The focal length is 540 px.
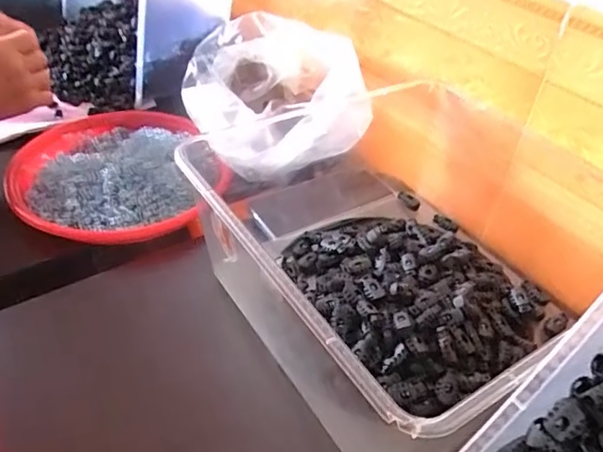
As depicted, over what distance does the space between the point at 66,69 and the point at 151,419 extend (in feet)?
1.82

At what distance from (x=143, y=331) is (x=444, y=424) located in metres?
0.35

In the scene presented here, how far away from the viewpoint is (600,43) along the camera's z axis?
436 millimetres

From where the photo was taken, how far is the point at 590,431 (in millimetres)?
310

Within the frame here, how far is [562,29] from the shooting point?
45.1 cm

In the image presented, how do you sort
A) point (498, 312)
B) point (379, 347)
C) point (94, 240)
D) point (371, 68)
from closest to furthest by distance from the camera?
point (379, 347), point (498, 312), point (94, 240), point (371, 68)

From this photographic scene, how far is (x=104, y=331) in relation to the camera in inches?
20.71

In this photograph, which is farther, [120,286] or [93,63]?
[93,63]

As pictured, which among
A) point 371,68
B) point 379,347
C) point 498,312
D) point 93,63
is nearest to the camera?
point 379,347

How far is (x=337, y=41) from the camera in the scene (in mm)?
596

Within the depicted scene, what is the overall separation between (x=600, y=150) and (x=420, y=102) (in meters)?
0.19

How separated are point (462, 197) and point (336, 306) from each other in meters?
0.22

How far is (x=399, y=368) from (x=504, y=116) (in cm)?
27.4

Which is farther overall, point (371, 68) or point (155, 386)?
point (371, 68)

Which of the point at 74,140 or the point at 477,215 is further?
the point at 74,140

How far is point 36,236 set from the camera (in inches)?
21.96

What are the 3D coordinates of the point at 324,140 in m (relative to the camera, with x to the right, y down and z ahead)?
(0.026, -0.094, 0.586)

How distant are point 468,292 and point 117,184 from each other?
1.210 ft

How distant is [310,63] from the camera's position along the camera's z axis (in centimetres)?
64.9

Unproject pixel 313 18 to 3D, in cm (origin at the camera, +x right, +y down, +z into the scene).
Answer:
(1.6, -28.6, 73.9)

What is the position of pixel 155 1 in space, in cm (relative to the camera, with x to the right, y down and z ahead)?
(-23.6, -36.4, 86.7)

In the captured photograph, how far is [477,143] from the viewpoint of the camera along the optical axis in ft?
1.86

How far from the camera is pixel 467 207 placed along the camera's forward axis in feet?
1.93
